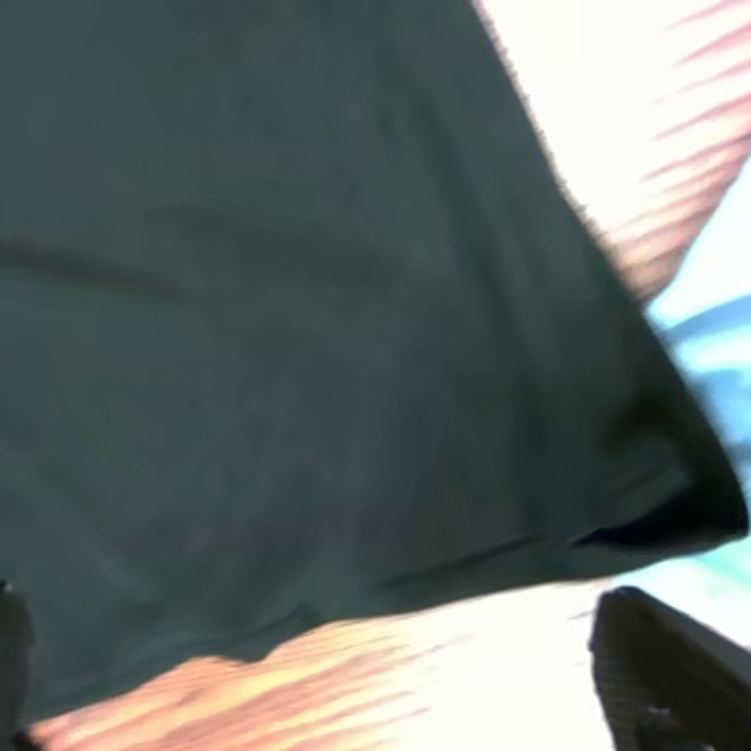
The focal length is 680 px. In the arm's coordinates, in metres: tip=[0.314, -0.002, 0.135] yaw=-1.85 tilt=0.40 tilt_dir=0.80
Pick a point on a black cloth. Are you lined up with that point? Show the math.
Black cloth: pixel (151, 332)
Spot straight below the gripper: (461, 380)
Error right in the image ≈ -0.122 m
Error up in the image ≈ 0.007 m
Image right, in the arm's axes = (cos(yaw), sin(yaw)) = (cos(-1.85), sin(-1.85)) = (-0.276, -0.961)
Image up, in the arm's axes = (-sin(yaw), cos(yaw)) = (0.961, -0.276)
Move = error right × image right + error up × image up = -0.122 × (-0.276, -0.961) + 0.007 × (0.961, -0.276) = (0.040, 0.115) m
New position = tip + move = (0.314, -0.002) + (0.040, 0.115) = (0.354, 0.113) m
Distance to move = √(0.040² + 0.115²) = 0.122 m
Lined up (within 0.02 m)? 0.122 ≥ 0.02, so no
